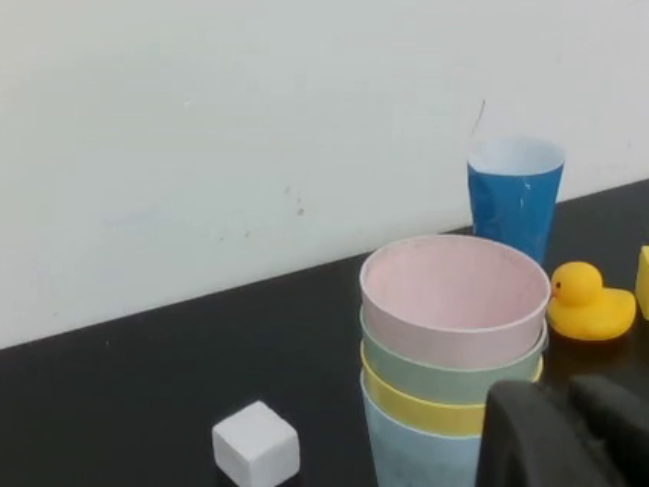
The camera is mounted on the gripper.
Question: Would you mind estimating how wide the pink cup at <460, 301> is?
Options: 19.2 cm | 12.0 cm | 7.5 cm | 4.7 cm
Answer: 7.5 cm

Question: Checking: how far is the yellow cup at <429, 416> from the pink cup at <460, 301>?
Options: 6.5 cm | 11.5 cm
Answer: 6.5 cm

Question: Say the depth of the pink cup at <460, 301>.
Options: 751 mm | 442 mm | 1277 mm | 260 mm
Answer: 442 mm

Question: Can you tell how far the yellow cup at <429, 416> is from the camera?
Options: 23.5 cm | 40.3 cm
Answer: 40.3 cm

